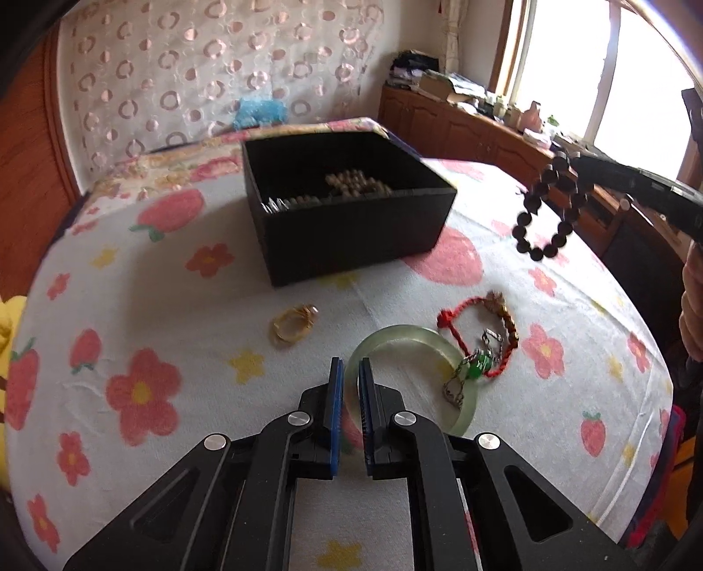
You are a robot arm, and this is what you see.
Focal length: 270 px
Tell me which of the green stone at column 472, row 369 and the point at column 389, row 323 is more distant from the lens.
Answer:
The point at column 389, row 323.
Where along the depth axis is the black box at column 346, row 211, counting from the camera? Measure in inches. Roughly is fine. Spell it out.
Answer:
Five inches.
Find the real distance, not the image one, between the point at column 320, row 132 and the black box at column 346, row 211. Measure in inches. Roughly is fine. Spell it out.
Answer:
Five inches.
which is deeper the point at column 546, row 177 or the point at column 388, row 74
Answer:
The point at column 388, row 74.
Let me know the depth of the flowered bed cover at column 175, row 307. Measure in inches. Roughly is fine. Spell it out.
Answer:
Six inches.
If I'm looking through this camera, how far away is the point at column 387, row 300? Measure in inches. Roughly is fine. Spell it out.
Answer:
Seven inches.
